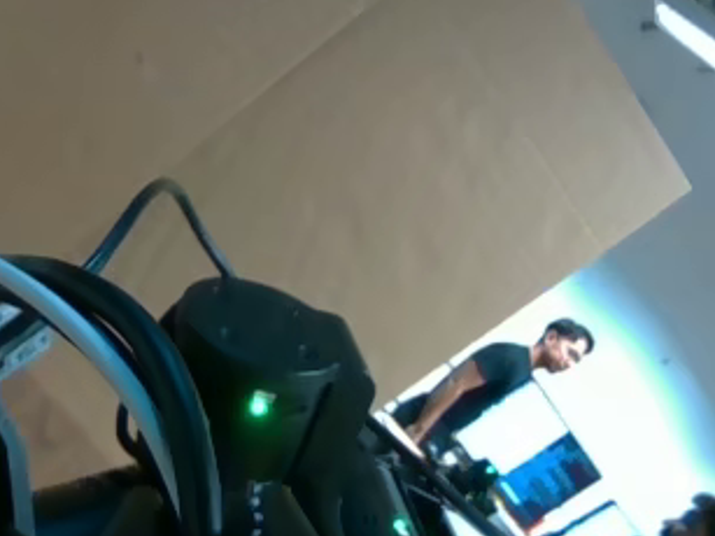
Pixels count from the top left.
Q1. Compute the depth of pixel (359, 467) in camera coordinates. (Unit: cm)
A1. The distance between the camera and pixel (359, 467) comes out to 27.3 cm.

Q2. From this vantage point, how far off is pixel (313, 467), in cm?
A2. Pixel (313, 467) has a depth from the camera of 23.5 cm.

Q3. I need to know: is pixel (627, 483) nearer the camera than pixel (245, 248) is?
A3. Nope.

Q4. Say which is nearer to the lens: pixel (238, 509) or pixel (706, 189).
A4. Checking pixel (238, 509) against pixel (706, 189), the one with less depth is pixel (238, 509).

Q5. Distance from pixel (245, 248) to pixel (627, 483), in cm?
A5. Pixel (627, 483) and pixel (245, 248) sit about 359.7 cm from each other.

